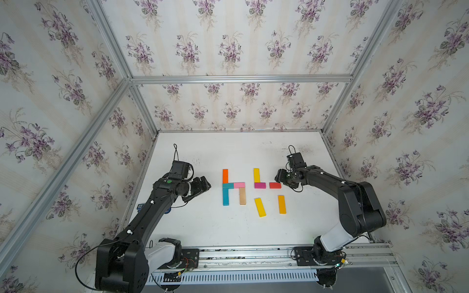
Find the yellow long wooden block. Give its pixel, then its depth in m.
(261, 213), 0.875 m
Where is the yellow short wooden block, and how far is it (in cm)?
(257, 172), 100.8 cm
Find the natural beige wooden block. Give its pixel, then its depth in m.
(242, 191), 0.939 m
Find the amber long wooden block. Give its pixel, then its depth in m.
(282, 206), 0.904 m
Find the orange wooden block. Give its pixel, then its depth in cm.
(225, 171), 100.9 cm
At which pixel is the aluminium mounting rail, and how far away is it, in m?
(281, 258), 0.763 m
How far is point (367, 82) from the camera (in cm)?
88.5
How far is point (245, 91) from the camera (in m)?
1.051
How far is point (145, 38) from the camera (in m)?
0.827
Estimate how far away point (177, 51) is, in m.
0.875
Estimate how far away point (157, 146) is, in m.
1.161
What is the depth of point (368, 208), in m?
0.484
